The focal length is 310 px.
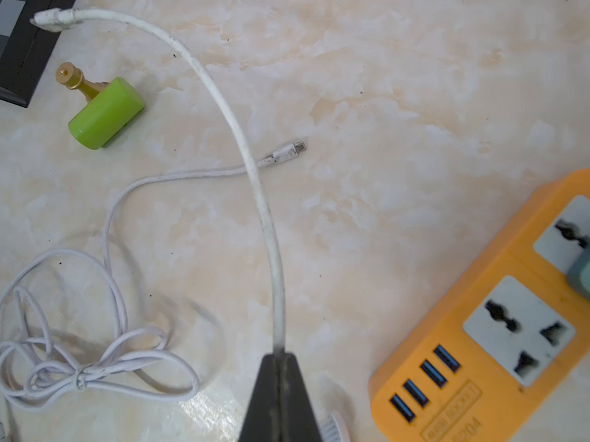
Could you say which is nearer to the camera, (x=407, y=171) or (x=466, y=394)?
(x=466, y=394)

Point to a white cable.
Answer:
[228, 118]

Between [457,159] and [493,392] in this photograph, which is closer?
[493,392]

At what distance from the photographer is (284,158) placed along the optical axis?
0.220 metres

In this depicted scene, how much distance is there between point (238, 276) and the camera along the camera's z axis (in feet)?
0.718

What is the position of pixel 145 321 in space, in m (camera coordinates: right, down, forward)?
(-0.112, 0.069, 0.229)

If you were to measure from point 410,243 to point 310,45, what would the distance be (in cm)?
15.8

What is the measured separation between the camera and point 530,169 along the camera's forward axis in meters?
0.190

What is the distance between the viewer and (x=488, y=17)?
0.685 feet

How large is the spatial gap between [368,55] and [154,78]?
184 mm

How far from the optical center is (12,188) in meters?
0.282

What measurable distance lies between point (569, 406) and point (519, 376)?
4.9 centimetres

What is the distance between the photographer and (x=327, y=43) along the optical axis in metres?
0.232

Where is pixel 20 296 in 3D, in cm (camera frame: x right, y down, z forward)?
(-23.4, 6.0, 25.4)

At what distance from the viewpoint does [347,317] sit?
0.199 metres

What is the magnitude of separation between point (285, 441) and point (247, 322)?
0.148 m

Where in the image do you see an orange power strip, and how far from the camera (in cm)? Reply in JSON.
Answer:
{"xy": [492, 341], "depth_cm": 15.4}

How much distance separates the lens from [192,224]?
0.233 meters

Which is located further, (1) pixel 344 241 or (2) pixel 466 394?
(1) pixel 344 241
